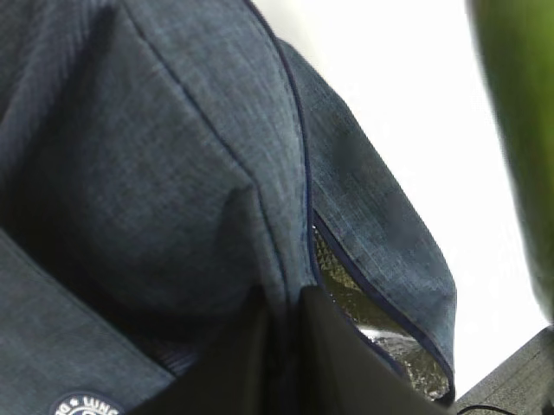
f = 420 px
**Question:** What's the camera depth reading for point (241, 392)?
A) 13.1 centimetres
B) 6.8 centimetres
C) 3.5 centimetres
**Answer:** B

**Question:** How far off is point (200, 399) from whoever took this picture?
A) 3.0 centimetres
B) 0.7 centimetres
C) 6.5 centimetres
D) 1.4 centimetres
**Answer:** C

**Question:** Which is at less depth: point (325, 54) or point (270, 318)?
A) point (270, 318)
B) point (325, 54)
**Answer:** A

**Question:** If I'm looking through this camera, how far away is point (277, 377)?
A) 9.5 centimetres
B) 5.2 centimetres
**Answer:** A

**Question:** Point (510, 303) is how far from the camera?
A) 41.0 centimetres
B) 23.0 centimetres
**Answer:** A

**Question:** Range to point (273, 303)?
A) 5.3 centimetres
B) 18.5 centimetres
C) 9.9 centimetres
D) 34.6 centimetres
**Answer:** C

